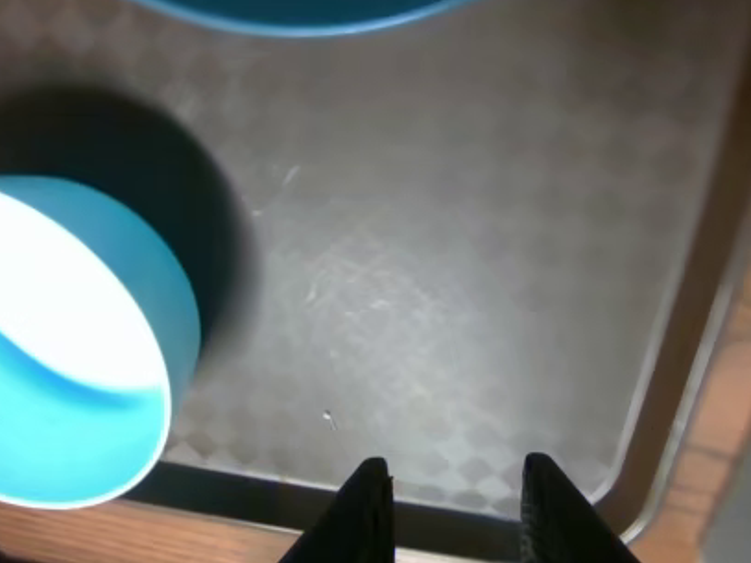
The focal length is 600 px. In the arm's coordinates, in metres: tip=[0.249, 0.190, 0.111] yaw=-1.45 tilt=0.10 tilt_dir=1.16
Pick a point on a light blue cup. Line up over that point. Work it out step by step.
Light blue cup: at (28, 311)
Going straight down, the gripper lands at: (476, 260)
Gap right in the picture: about -0.175 m
Gap up in the picture: about -0.028 m
Picture right, in the arm's axes = (cos(yaw), sin(yaw)) = (cos(-1.45), sin(-1.45)) = (0.121, -0.993)
Picture up, in the arm's axes = (-sin(yaw), cos(yaw)) = (0.993, 0.121)
Move = gap right * picture right + gap up * picture up = -0.175 * (0.121, -0.993) + (-0.028) * (0.993, 0.121) = (-0.049, 0.170) m
Goal = tip + move = (0.249, 0.190) + (-0.049, 0.170) = (0.200, 0.360) m
Distance to move = sqrt((-0.049)^2 + 0.170^2) = 0.177 m
Lined up already (within 0.02 m)? 0.177 >= 0.02, so no
